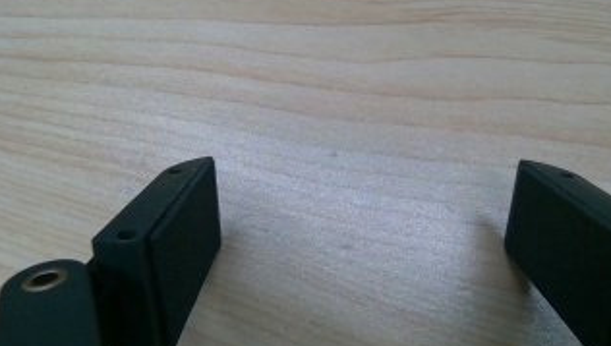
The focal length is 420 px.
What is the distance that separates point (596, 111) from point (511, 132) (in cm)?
2.7

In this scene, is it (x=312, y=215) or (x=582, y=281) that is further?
(x=312, y=215)

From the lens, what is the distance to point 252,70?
0.422 feet

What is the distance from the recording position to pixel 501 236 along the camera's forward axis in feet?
0.329

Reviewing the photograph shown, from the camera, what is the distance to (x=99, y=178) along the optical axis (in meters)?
0.113

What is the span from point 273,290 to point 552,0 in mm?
132

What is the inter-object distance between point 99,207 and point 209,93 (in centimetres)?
4.3

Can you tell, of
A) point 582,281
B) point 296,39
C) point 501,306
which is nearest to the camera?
point 582,281

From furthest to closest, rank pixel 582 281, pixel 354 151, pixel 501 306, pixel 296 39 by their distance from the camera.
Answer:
pixel 296 39
pixel 354 151
pixel 501 306
pixel 582 281

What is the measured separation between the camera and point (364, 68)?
0.417 ft

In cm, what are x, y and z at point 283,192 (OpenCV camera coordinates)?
(-0.6, 0.5, 10.9)

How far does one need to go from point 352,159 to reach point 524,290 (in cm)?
5.2

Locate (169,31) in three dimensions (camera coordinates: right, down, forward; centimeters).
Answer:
(-4.4, -4.6, 13.8)

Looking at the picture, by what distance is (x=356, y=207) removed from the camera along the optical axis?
4.17 inches

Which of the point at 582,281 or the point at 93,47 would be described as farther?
the point at 93,47

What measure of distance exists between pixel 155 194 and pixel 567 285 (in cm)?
7.4

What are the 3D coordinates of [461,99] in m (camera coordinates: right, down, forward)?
(0.046, -0.022, 0.120)

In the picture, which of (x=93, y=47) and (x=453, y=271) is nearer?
(x=453, y=271)

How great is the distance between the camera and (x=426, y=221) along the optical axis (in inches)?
4.07

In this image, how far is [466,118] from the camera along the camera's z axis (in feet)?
0.384

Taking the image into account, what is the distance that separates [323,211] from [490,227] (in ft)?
0.136

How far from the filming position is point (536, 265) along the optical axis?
79 millimetres

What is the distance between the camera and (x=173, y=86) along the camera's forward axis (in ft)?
0.417
